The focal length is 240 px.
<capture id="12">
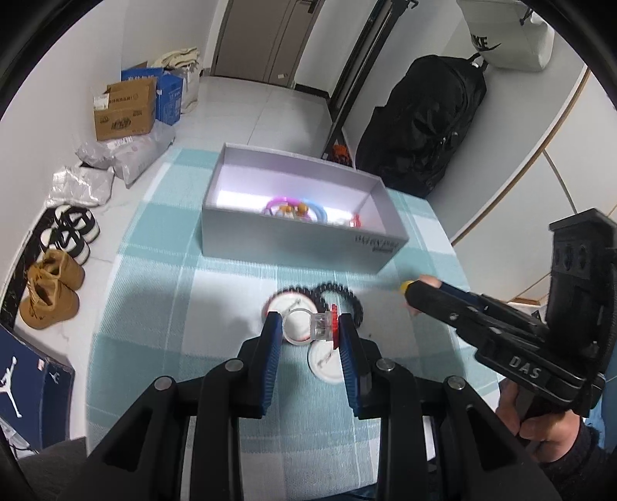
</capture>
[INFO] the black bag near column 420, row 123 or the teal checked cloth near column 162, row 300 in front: teal checked cloth
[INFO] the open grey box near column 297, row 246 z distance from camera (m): 0.20
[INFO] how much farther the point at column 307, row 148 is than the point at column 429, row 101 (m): 0.85
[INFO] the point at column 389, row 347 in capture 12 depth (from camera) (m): 0.21
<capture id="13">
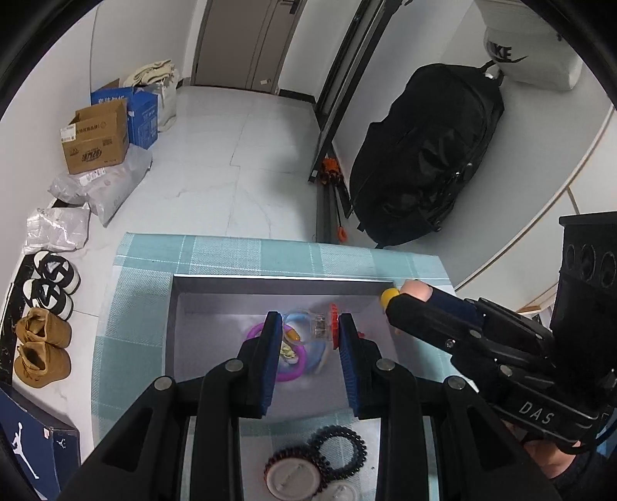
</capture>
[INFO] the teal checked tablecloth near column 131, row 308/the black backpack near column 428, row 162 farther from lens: black backpack
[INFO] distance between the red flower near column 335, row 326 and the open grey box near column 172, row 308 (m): 0.11
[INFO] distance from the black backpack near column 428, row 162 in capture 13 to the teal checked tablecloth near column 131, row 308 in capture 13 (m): 0.48
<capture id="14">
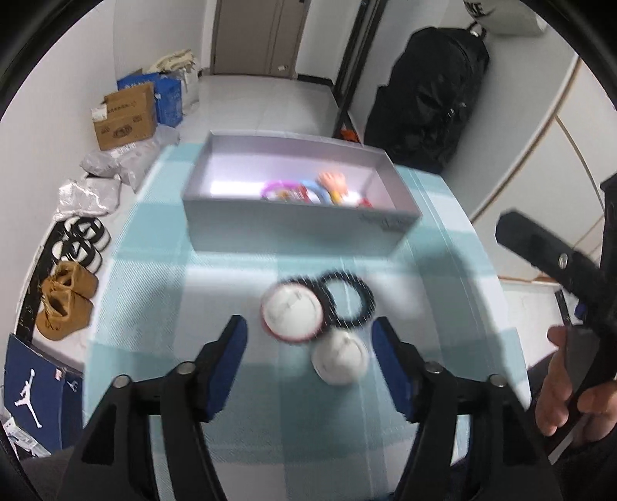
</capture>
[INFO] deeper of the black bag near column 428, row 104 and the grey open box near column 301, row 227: black bag
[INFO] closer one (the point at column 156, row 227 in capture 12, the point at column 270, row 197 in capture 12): point at column 156, row 227 in capture 12
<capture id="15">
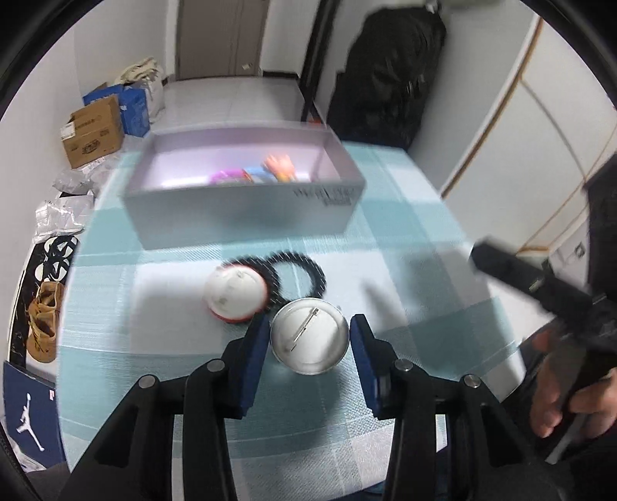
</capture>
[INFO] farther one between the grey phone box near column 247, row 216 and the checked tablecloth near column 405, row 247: checked tablecloth
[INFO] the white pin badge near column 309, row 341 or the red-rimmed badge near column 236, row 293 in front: white pin badge
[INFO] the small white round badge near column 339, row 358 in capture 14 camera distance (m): 0.16
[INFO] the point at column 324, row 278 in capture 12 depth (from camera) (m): 0.23
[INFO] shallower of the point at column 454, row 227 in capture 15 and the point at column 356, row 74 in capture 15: point at column 454, row 227 in capture 15
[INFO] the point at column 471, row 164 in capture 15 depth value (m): 0.37
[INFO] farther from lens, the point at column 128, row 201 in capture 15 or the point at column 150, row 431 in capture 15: point at column 128, row 201 in capture 15
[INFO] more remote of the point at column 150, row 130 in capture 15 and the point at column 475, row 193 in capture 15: point at column 150, row 130 in capture 15
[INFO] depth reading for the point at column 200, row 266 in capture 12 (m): 0.19
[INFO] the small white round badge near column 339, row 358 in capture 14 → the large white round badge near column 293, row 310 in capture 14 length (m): 0.05
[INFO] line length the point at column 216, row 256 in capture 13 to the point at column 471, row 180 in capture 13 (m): 0.50
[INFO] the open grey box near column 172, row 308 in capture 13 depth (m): 0.14
